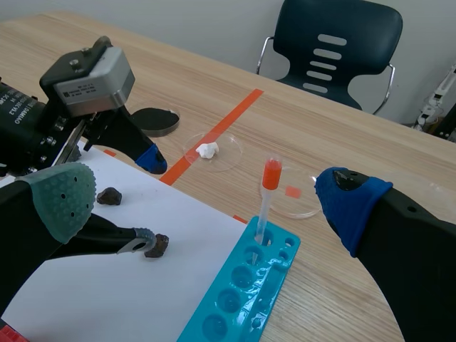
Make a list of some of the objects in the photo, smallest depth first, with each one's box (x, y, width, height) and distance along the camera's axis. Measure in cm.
test tube with orange cap: [255, 156, 27, 88]; 20.3 cm
blue test tube rack: [177, 217, 124, 125]; 21.3 cm
white paper sheet: [2, 149, 243, 193]; 27.2 cm
dark brown rock: [144, 234, 25, 24]; 29.8 cm
dark brown rock: [96, 187, 26, 18]; 33.4 cm
clear petri dish: [271, 165, 50, 54]; 38.9 cm
white crumpled lump: [196, 142, 23, 17]; 41.7 cm
clear petri dish: [183, 133, 60, 39]; 43.9 cm
clear petri dish: [129, 100, 51, 38]; 47.6 cm
dark blue plastic chair: [256, 0, 147, 115]; 107.9 cm

